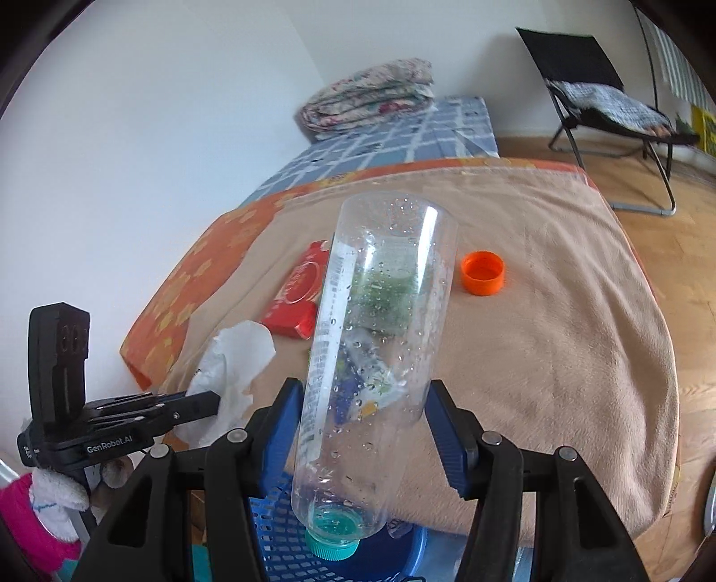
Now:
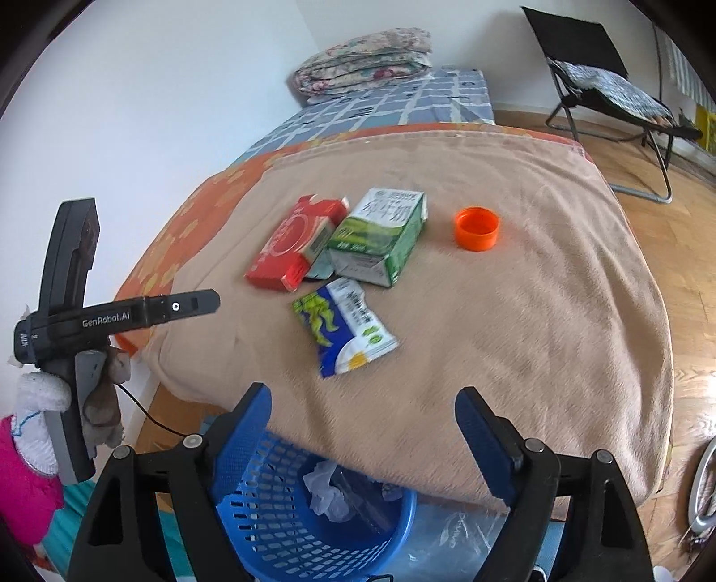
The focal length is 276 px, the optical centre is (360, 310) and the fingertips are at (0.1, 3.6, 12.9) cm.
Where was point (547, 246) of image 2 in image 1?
[552, 285]
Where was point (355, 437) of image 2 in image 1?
[366, 480]
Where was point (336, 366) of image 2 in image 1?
[349, 415]
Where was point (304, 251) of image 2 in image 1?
[317, 300]
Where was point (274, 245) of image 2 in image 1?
[287, 293]
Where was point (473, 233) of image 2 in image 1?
[479, 279]
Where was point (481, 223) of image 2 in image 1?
[487, 267]
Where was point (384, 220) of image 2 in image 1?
[393, 270]
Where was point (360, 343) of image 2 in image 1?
[370, 392]
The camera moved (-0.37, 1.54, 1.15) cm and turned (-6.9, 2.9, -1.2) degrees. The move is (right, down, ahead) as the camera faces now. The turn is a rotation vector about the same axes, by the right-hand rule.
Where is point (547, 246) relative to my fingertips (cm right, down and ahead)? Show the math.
Same point in image 1: (552, 285)
Lens distortion: too large to triangulate
Depth ≈ 22.9 cm
Right of the camera ≈ 19.1 cm
Down from the camera ≈ -6.6 cm
Offset = (right, down, depth) - fingertips = (19.1, -6.6, 22.9) - (0.1, 3.6, 12.9) = (19.0, -10.2, 10.0) cm
Would the fingertips close on that exact spot? no
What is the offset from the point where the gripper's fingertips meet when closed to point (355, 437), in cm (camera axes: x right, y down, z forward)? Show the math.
Same point in image 1: (366, 480)
Lens distortion: too large to triangulate
Depth ≈ 19.9 cm
Right of the camera ≈ -0.4 cm
Down from the camera ≈ 9.8 cm
Offset = (right, down, depth) - fingertips = (-0.4, 9.8, 19.9) - (0.1, 3.6, 12.9) = (-0.5, 6.2, 7.0) cm
Would the fingertips close on that exact spot? no
